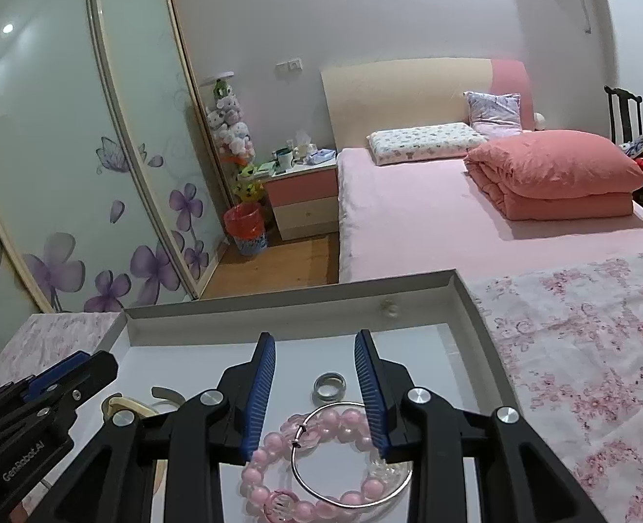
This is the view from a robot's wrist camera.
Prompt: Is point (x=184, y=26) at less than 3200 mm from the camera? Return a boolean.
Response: true

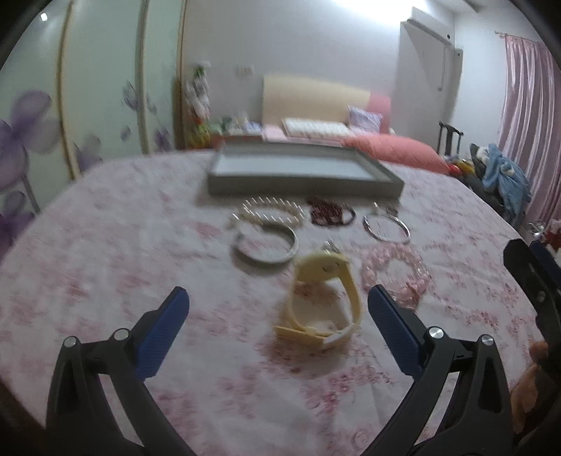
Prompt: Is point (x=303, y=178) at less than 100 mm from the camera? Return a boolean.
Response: false

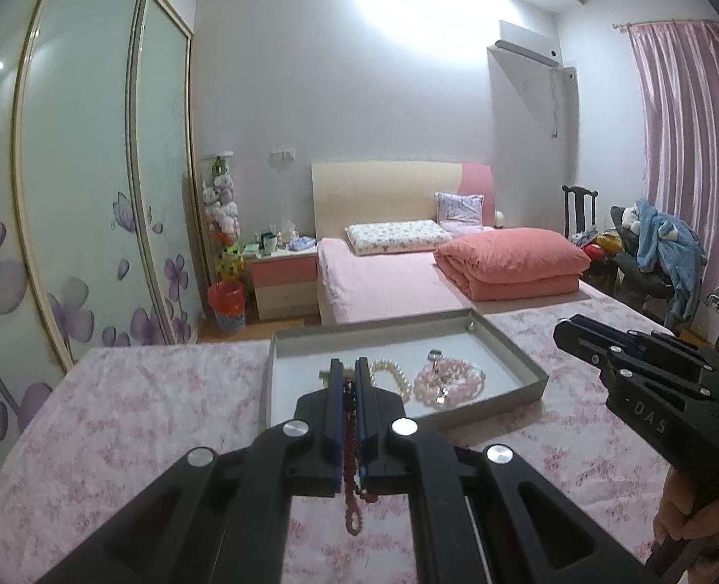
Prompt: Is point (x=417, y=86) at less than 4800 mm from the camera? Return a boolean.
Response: true

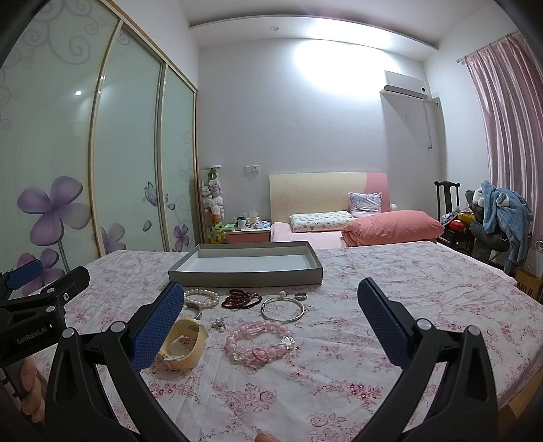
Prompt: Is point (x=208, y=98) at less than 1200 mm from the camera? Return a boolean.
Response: false

